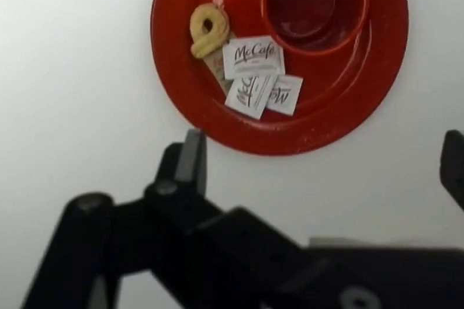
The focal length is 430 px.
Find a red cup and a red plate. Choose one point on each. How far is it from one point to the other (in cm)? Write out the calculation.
Red cup: at (314, 3), depth ≈ 44.2 cm
Red plate: at (369, 82), depth ≈ 46.3 cm
Difference across the image ≈ 10.2 cm
Depth difference = 46.3 − 44.2 = 2.1 cm
Distance = √(difference across the image² + depth difference²) = √(10.2² + 2.1²) = 10.4 cm
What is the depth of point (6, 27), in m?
0.458
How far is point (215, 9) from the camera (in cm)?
43.5
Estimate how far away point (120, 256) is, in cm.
10.8
